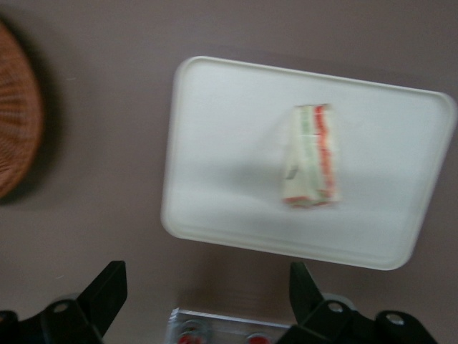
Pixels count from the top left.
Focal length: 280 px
### Do you know how far the fingertips are from the cream tray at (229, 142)?
[a] 0.514 metres
[b] 0.253 metres
b

### How much further along its pointing direction must the tool tip go to reach the level of the sandwich?
[a] 0.170 metres
[b] 0.241 metres
[c] 0.085 metres
[d] 0.120 metres
b

### Would the gripper still be short of the reddish-brown woven basket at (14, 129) after advancing 0.15 metres in the direction it points?
[a] No
[b] Yes
b

### In camera terms, does the TCP go up or down to point at the sandwich?
[a] down
[b] up
b

### Is the sandwich left or right of the gripper, and by how much?
[a] 0.129 metres left
[b] 0.129 metres right
b

### Calculate the tool-frame translation, excluding approach, that aligns the gripper with the reddish-brown woven basket.
[a] 0.299 metres left, 0.079 metres down
[b] 0.299 metres right, 0.079 metres down
[c] 0.299 metres right, 0.079 metres up
[d] 0.299 metres left, 0.079 metres up
d

